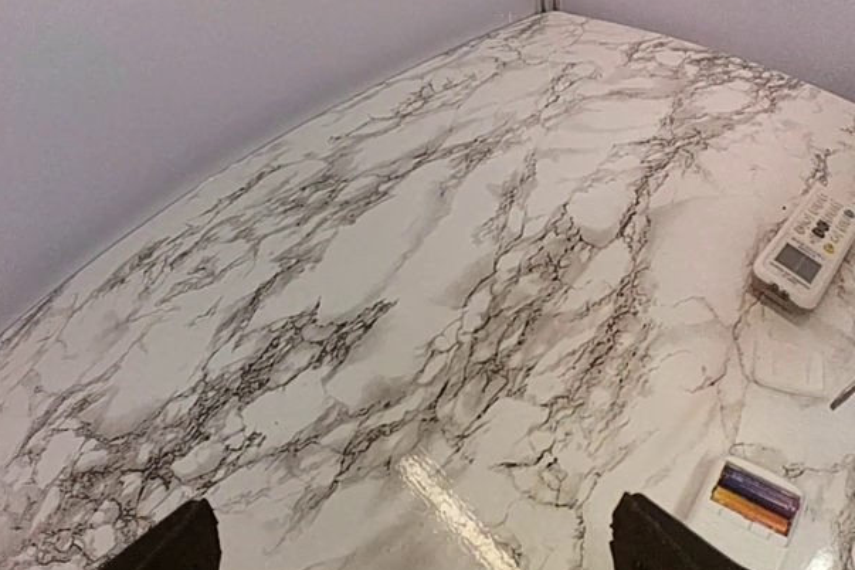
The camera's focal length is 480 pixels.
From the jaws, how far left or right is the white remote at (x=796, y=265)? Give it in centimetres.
23.9 cm to the right
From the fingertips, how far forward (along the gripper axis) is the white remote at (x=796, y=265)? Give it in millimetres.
154 mm
